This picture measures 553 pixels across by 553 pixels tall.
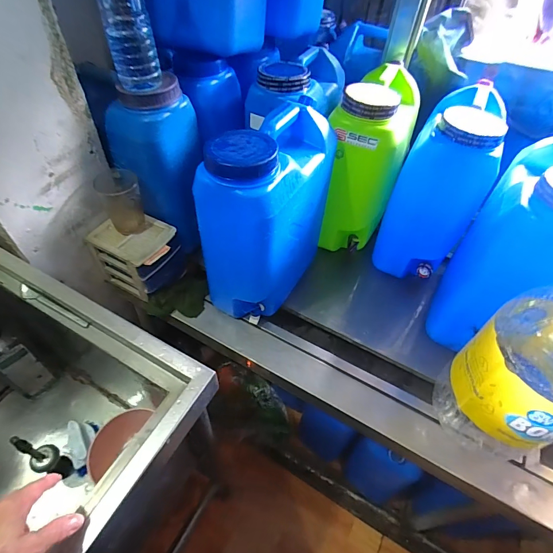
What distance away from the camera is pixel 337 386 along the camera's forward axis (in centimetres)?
79.7

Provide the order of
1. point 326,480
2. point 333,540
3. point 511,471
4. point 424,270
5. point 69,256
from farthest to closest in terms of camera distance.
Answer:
point 326,480 → point 333,540 → point 424,270 → point 69,256 → point 511,471

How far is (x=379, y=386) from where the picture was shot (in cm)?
80.9

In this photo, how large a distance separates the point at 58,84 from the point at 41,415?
0.793 meters

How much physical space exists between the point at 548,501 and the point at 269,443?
2.990ft

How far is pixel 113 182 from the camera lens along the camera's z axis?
82.6 centimetres

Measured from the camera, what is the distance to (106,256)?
2.830 feet

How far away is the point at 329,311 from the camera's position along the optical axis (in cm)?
93.9

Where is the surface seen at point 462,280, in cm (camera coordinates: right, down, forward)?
(38.0, 0.8, 72.6)

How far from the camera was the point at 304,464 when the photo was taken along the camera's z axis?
132.4 centimetres

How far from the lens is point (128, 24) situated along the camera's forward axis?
2.083 feet

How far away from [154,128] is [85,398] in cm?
68.0

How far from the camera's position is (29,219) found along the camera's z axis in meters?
0.695

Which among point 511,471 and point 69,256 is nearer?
point 511,471

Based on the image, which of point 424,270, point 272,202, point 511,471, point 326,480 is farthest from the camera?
point 326,480

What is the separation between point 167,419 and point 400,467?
2.508ft

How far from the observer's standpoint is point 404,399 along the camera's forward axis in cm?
79.2

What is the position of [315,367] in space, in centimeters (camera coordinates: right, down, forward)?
(8.9, 20.7, 80.3)

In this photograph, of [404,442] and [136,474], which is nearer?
[136,474]

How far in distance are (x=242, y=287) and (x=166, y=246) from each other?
21.1 cm

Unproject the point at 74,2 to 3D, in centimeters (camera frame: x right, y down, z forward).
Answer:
(-42.6, -57.7, 74.7)

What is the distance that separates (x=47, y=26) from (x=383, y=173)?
69.6 centimetres

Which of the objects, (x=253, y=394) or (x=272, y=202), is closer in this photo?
(x=272, y=202)
